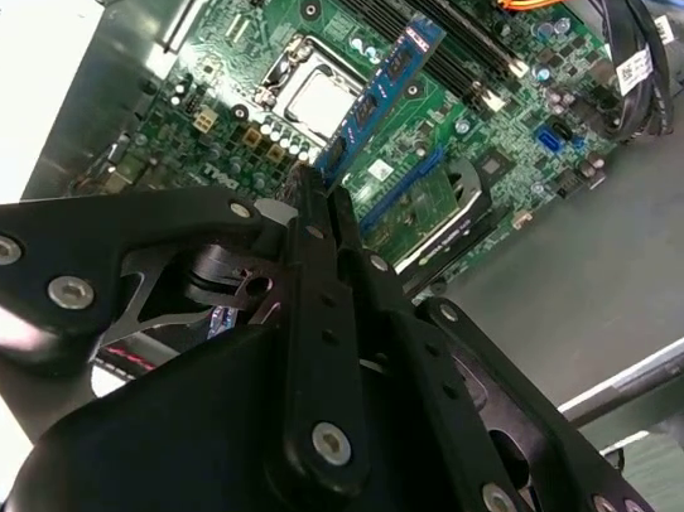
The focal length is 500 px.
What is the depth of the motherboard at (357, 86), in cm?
29.8
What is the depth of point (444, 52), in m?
0.277
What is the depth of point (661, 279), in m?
0.224
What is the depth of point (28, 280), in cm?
7.2
